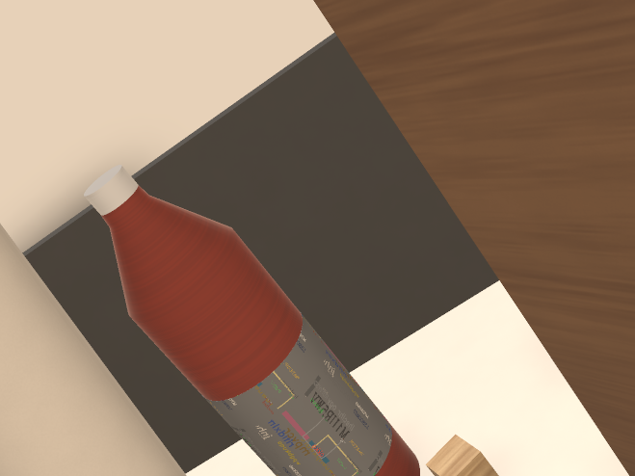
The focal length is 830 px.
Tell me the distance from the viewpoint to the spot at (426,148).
About 39.4 centimeters.
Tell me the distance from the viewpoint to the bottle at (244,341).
About 52.0 centimeters.
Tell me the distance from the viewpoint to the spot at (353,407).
About 57.2 centimeters.
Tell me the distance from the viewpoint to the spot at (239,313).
About 51.7 centimeters.
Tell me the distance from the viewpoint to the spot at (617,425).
About 46.5 centimeters.
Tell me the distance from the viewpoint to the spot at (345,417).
About 56.5 centimeters.
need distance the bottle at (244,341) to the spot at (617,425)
It comes to 22.3 centimeters.
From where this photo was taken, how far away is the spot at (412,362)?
Estimated at 72.7 centimeters.
